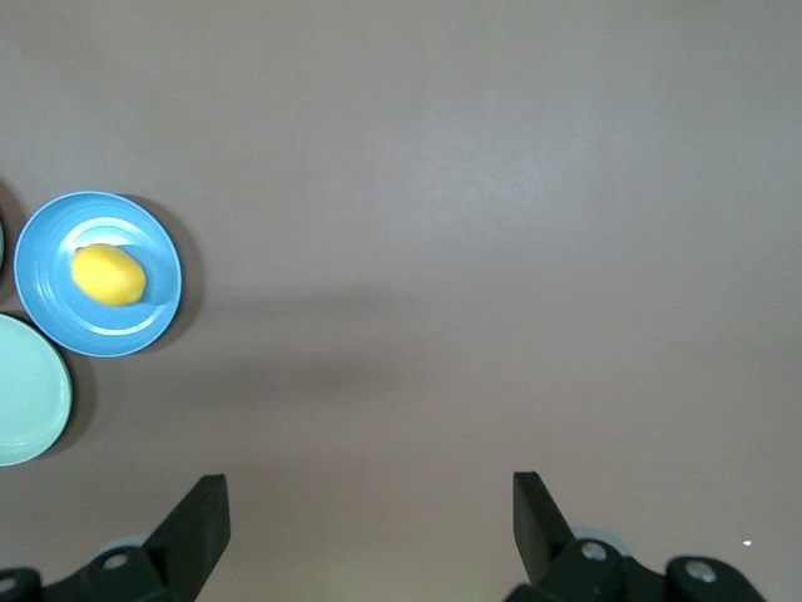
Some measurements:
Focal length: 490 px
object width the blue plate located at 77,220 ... 188 mm
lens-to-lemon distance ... 528 mm
